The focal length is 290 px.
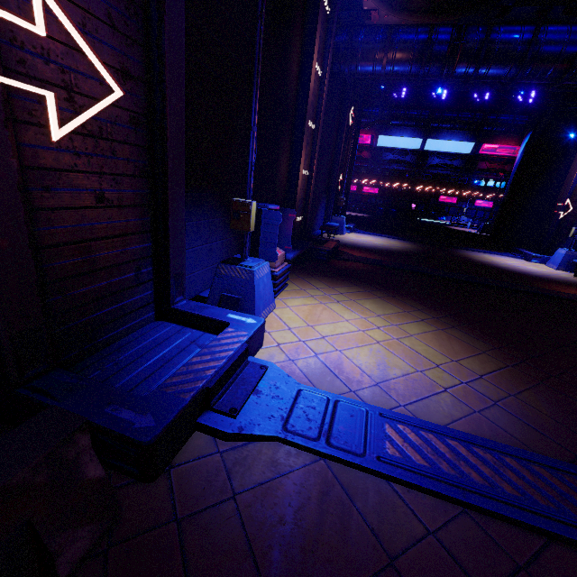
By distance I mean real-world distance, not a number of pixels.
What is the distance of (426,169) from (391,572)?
37.3 metres

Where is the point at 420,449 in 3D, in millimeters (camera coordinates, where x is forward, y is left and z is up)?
(2943, -1348, -1642)

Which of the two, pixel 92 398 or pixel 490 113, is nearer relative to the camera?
pixel 92 398

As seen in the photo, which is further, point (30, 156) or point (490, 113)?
point (490, 113)

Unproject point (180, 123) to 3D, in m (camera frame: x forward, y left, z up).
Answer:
(3.89, 1.45, 2.22)

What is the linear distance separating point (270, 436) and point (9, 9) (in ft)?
13.7

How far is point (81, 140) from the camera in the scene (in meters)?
2.91

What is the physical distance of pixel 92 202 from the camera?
3.15m

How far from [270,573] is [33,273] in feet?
9.86

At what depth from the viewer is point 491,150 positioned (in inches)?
1161

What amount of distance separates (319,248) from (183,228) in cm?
648

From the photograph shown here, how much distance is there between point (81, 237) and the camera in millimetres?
3111

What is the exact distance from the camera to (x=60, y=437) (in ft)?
5.64

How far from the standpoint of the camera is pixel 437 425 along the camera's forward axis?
3.29 meters

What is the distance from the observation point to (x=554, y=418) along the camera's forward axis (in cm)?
375

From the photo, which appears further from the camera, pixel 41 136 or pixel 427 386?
pixel 427 386

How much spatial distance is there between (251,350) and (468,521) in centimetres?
283

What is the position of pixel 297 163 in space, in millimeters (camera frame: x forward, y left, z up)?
(9641, -286, 4173)

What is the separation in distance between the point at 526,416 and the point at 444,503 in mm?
2117

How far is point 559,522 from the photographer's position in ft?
7.89

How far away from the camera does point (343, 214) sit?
2969 centimetres

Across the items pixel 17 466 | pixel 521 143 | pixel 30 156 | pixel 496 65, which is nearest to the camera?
pixel 17 466

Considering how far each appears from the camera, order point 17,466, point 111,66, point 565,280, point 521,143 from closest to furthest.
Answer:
point 17,466, point 111,66, point 565,280, point 521,143
